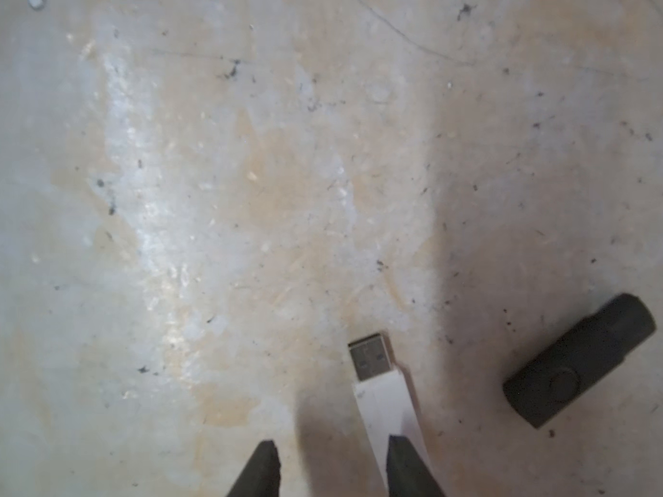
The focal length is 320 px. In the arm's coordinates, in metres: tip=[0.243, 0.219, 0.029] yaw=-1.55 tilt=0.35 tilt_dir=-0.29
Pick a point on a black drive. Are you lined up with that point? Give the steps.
Black drive: at (578, 358)
Where the gripper would land: (325, 424)
Gap right in the picture ≈ 0.086 m
Gap up in the picture ≈ 0.025 m
Picture right, in the arm's axes = (cos(yaw), sin(yaw)) = (cos(-1.55), sin(-1.55)) = (0.021, -1.000)
Picture up, in the arm's axes = (-sin(yaw), cos(yaw)) = (1.000, 0.021)
Move = gap right * picture right + gap up * picture up = 0.086 * (0.021, -1.000) + 0.025 * (1.000, 0.021) = (0.027, -0.085) m
Goal = tip + move = (0.243, 0.219) + (0.027, -0.085) = (0.270, 0.134) m
Length of the move = sqrt(0.027^2 + (-0.085)^2) = 0.089 m
Lined up (within 0.02 m)? 0.089 >= 0.02, so no
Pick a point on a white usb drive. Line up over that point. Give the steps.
White usb drive: at (384, 403)
Where the gripper would land: (325, 424)
Gap right in the picture ≈ 0.020 m
Gap up in the picture ≈ 0.010 m
Picture right, in the arm's axes = (cos(yaw), sin(yaw)) = (cos(-1.55), sin(-1.55)) = (0.021, -1.000)
Picture up, in the arm's axes = (-sin(yaw), cos(yaw)) = (1.000, 0.021)
Move = gap right * picture right + gap up * picture up = 0.020 * (0.021, -1.000) + 0.010 * (1.000, 0.021) = (0.010, -0.020) m
Goal = tip + move = (0.243, 0.219) + (0.010, -0.020) = (0.253, 0.199) m
Length of the move = sqrt(0.010^2 + (-0.020)^2) = 0.022 m
Already lined up (within 0.02 m)? 0.022 >= 0.02, so no
